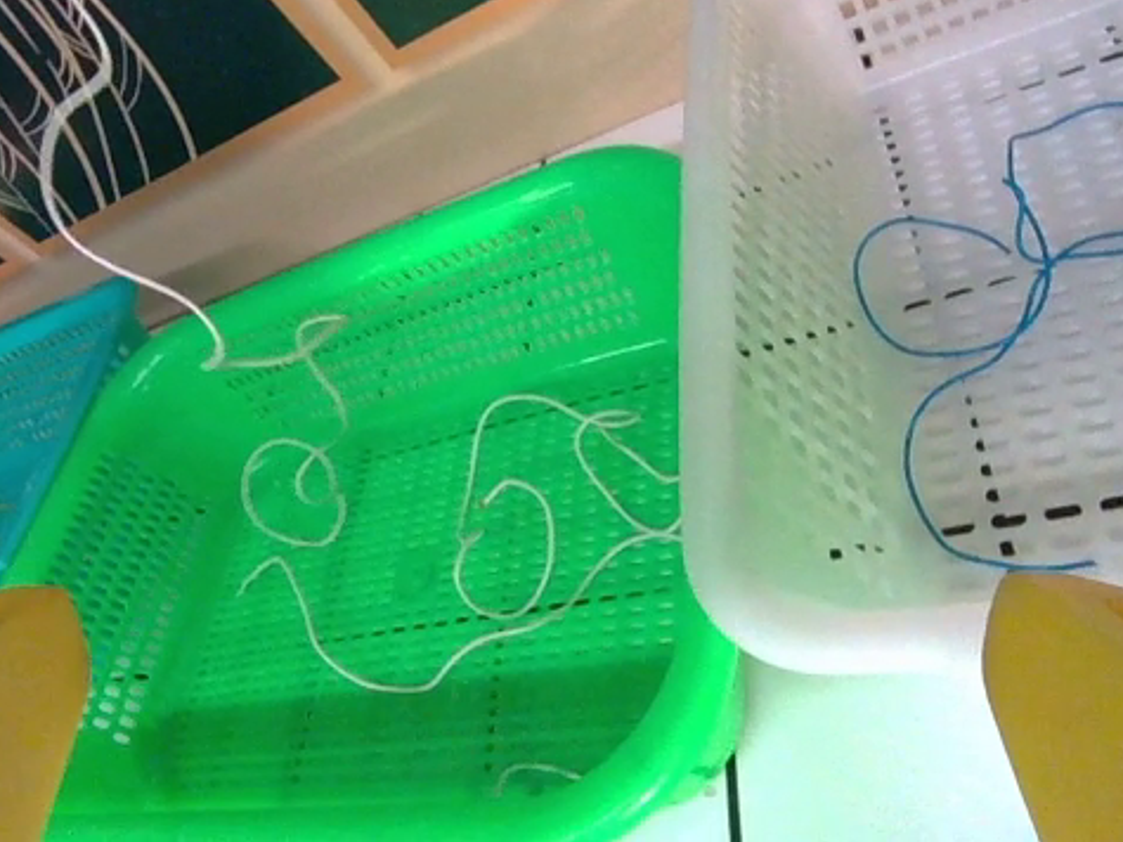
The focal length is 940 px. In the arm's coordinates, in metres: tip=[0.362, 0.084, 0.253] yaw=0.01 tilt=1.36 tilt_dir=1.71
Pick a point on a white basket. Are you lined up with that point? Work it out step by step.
White basket: at (710, 301)
Going straight down, the gripper lands: below the picture
Error right in the picture ≈ -0.007 m
Error up in the picture ≈ 0.174 m
Picture right, in the arm's axes = (cos(yaw), sin(yaw)) = (cos(0.01), sin(0.01)) = (1.000, 0.010)
Picture up, in the arm's axes = (-sin(yaw), cos(yaw)) = (-0.010, 1.000)
Move = error right × picture right + error up × picture up = -0.007 × (1.000, 0.010) + 0.174 × (-0.010, 1.000) = (-0.009, 0.174) m
Target = tip + move = (0.362, 0.084) + (-0.009, 0.174) = (0.353, 0.258) m
Distance to move = √((-0.009)² + 0.174²) = 0.174 m
Lined up (within 0.02 m)? 0.174 ≥ 0.02, so no
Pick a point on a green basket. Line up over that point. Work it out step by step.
Green basket: at (533, 183)
Going straight down, the gripper lands: below the picture
Error right in the picture ≈ -0.070 m
Error up in the picture ≈ 0.288 m
Picture right, in the arm's axes = (cos(yaw), sin(yaw)) = (cos(0.01), sin(0.01)) = (1.000, 0.010)
Picture up, in the arm's axes = (-sin(yaw), cos(yaw)) = (-0.010, 1.000)
Move = error right × picture right + error up × picture up = -0.070 × (1.000, 0.010) + 0.288 × (-0.010, 1.000) = (-0.073, 0.287) m
Target = tip + move = (0.362, 0.084) + (-0.073, 0.287) = (0.289, 0.371) m
Distance to move = √((-0.073)² + 0.287²) = 0.296 m
Lined up before moving (within 0.02 m)? 0.296 ≥ 0.02, so no
